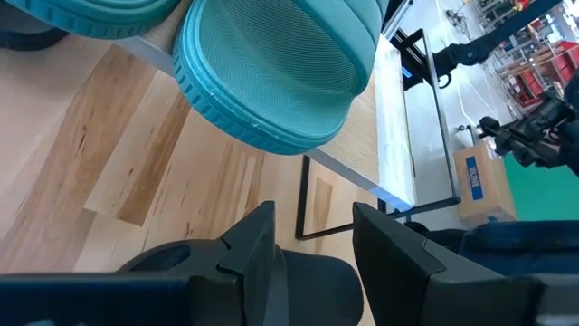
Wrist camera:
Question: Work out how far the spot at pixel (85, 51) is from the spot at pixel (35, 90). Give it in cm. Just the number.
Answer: 5.8

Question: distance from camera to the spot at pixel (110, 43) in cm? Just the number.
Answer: 28.4

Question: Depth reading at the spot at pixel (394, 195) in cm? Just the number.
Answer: 22.4

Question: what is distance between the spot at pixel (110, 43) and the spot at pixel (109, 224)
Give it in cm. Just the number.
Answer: 17.8

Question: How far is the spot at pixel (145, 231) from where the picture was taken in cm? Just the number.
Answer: 24.6

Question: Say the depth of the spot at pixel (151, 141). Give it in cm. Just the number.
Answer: 27.5

